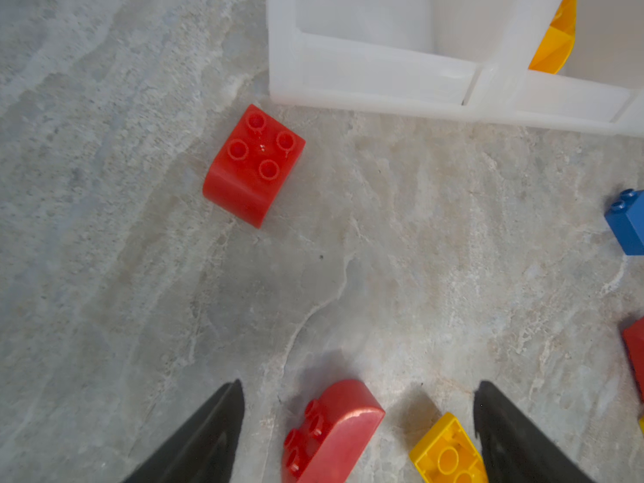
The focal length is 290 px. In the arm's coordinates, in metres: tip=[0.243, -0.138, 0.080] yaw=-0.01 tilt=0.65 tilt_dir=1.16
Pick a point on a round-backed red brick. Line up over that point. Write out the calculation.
Round-backed red brick: at (336, 432)
Going straight down, the gripper lands at: (319, 344)
Gap right in the image ≈ 0.003 m
Gap up in the image ≈ -0.030 m
Image right, in the arm's axes = (cos(yaw), sin(yaw)) = (cos(-0.01), sin(-0.01)) = (1.000, -0.010)
Image up, in the arm's axes = (-sin(yaw), cos(yaw)) = (0.010, 1.000)
Move = gap right · image right + gap up · image up = 0.003 · (1.000, -0.010) + (-0.030) · (0.010, 1.000) = (0.003, -0.030) m
Target = tip + move = (0.243, -0.138) + (0.003, -0.030) = (0.246, -0.168) m
Length of the move = √(0.003² + (-0.030)²) = 0.030 m
Lined up before the move (within 0.02 m)? 0.030 ≥ 0.02, so no
